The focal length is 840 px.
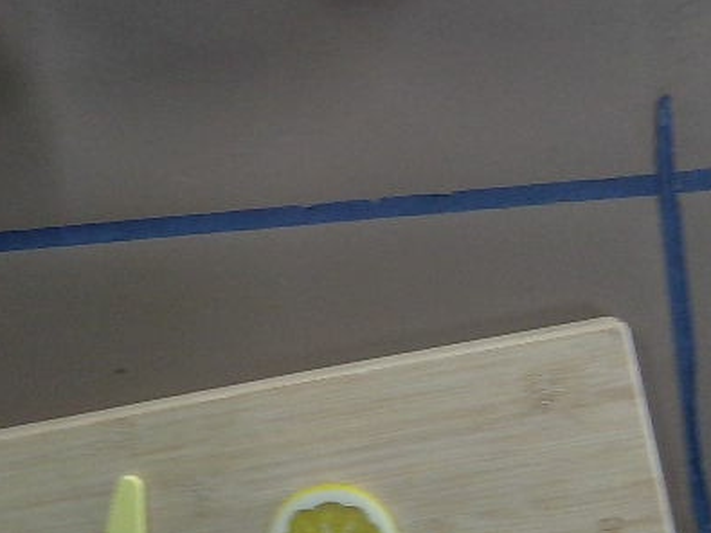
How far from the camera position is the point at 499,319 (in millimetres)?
397

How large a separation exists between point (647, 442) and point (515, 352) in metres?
0.07

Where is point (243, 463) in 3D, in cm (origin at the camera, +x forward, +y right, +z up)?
(39.3, -5.2, -9.1)

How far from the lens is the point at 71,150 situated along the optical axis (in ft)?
1.29

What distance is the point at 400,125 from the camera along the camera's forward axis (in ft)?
1.28

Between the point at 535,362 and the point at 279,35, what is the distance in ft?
0.63

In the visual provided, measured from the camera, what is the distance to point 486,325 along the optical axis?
1.304ft

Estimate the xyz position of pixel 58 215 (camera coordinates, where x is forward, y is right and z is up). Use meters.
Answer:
(0.396, -0.143, 0.025)

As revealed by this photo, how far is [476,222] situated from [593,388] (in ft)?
0.30

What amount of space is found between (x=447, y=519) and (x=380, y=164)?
16.6cm

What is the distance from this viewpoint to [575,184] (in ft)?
1.29

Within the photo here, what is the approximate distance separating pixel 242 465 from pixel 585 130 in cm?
22.2

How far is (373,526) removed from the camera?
0.39m

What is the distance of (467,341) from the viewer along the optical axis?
39.8cm

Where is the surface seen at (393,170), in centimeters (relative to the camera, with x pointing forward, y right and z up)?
(39.3, 1.8, 4.5)

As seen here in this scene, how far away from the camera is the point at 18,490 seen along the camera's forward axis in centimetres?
39.4

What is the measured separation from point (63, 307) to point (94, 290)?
1.7 cm

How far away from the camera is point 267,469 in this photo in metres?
0.39
